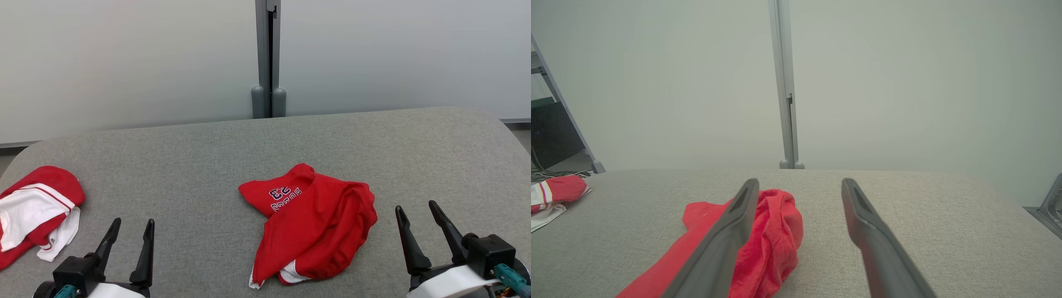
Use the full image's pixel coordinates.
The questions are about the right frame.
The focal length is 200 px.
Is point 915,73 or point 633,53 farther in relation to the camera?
point 633,53

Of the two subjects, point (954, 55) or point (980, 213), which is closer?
point (980, 213)

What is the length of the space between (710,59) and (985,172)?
1.06 meters

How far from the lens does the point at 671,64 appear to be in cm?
73.1

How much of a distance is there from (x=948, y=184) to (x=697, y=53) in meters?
0.83

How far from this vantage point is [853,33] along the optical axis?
1.948 feet

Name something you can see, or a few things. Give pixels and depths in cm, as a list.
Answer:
- garment (768, 244): 18.7 cm

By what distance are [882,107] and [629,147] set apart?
109.8 centimetres

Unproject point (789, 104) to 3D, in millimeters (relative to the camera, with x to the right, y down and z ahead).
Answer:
(-23, -221, 738)

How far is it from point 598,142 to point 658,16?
0.69 metres

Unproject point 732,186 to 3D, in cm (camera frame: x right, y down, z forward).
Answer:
(-13.8, 4.6, 44.1)

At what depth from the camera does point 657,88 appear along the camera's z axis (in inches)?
30.68

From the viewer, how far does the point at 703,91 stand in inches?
29.94

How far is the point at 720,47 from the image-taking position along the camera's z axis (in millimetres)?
681

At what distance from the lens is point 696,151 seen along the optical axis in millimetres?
893

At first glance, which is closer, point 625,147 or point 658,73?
point 658,73

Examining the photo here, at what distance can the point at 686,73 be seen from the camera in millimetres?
738

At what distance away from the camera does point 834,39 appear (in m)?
0.61
